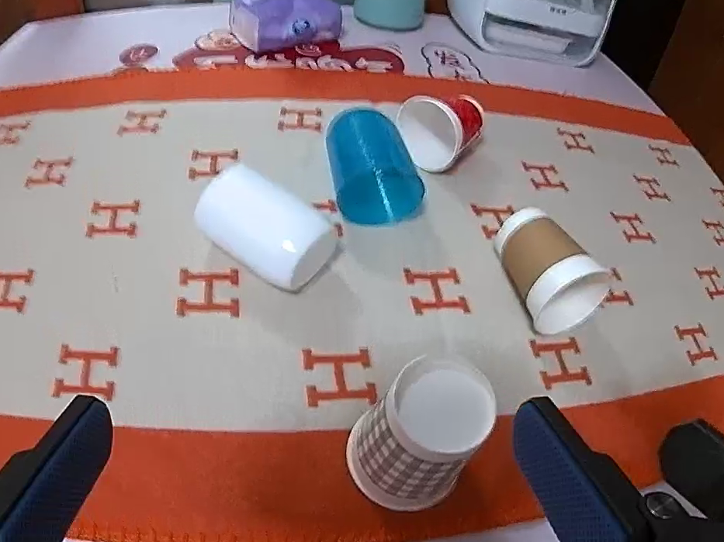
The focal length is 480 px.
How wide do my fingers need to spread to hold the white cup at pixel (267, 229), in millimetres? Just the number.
62
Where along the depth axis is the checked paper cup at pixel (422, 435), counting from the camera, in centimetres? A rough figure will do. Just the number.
21
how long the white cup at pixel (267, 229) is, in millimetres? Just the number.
105
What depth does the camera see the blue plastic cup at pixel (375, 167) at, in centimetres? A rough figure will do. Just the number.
36
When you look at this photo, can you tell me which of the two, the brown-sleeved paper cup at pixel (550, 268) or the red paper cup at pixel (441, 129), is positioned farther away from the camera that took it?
red paper cup
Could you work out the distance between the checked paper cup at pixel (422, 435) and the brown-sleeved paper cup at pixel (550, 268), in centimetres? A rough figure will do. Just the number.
18
